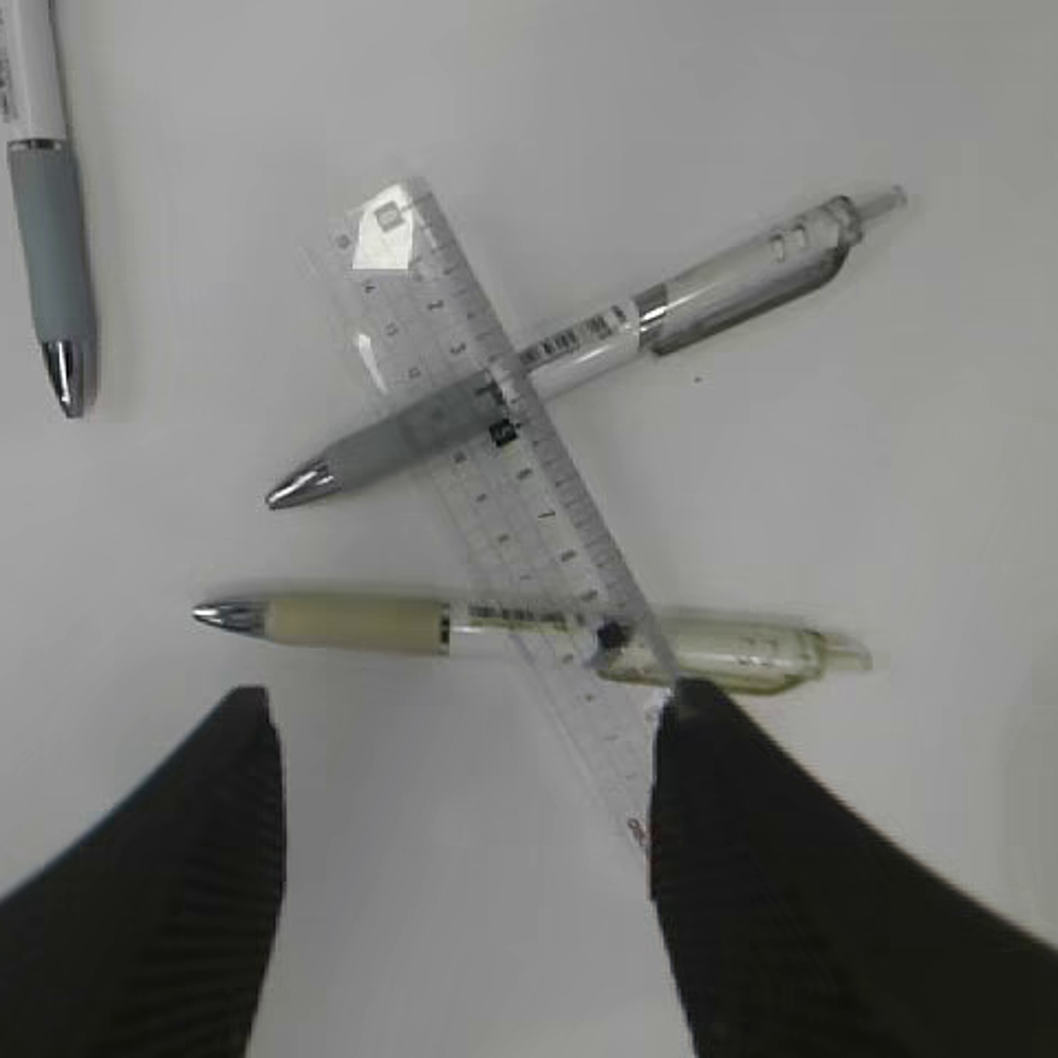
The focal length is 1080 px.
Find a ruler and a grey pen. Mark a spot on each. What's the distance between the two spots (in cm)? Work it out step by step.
Ruler: pixel (426, 329), depth ≈ 23.3 cm
Grey pen: pixel (23, 34), depth ≈ 21.5 cm
Offset across the image ≈ 9.6 cm
Depth offset = 23.3 - 21.5 = 1.8 cm
Total distance = sqrt(offset across the image^2 + depth offset^2) = sqrt(9.6^2 + 1.8^2) = 9.8 cm
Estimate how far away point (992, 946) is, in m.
0.070
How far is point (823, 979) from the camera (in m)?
0.070
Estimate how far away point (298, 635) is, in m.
0.234
